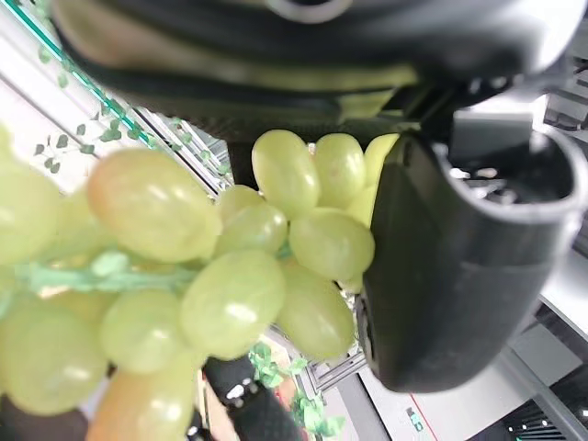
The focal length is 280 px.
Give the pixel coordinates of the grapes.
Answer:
[230,276]

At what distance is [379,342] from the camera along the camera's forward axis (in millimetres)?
80

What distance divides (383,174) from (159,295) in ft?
0.232

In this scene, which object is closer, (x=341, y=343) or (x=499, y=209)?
(x=499, y=209)

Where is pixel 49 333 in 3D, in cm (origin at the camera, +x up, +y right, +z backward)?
(-2.6, -6.6, -7.0)

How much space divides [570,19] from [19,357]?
13.5 centimetres

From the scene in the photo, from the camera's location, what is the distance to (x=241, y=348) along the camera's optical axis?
3.04 inches

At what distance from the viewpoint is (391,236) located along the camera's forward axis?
2.68 inches

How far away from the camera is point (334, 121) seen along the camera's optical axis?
6.9cm

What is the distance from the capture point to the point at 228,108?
0.060 metres

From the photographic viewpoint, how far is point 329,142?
10.3 cm

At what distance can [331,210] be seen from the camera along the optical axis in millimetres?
83

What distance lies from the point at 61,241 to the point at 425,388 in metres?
0.116

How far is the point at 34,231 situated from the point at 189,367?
53 millimetres

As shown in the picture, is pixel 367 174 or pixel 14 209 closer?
pixel 14 209

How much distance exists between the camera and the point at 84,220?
3.56 inches

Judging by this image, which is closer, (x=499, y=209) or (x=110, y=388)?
(x=499, y=209)

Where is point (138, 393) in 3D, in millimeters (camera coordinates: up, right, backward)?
(-45, -47, -76)
